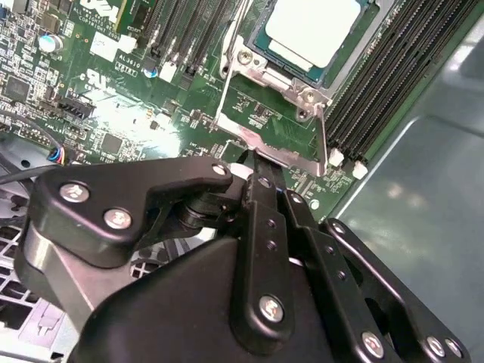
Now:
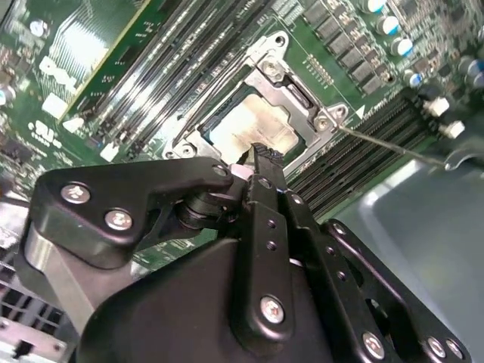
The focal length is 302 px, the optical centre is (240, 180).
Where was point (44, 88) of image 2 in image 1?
[88, 28]
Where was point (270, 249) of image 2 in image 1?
on the gripper
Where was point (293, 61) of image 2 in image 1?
out of view
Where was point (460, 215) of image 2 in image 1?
out of view
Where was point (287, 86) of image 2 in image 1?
out of view
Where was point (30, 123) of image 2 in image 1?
[82, 74]
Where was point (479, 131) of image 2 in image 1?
out of view
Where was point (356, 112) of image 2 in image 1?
out of view
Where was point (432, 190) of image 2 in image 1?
out of view
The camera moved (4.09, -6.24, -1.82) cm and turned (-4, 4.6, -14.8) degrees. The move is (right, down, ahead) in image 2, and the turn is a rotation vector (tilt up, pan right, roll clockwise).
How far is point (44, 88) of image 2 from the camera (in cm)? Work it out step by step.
Same point in image 1: (88, 28)
Lens distortion: small
With the camera's turn undone = (88, 28) rotated by (4, -4.6, 14.8) degrees = (100, -47)
Shift in y = -47 - 88 = -135 px
Pixels from centre = -47 - 180 = -227 px
Depth = (focal length * move down - pixels from centre * move ahead) / shift = (302 * (-6.24) - (-227) * (-1.82)) / (-135) = (-1884.48 - 413.14) / (-135) = -2297.62 / (-135) = 17.0 cm
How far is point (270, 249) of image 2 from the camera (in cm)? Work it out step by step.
Same point in image 1: it moves with the camera, so can't triangulate
Depth ≈ 8.3 cm
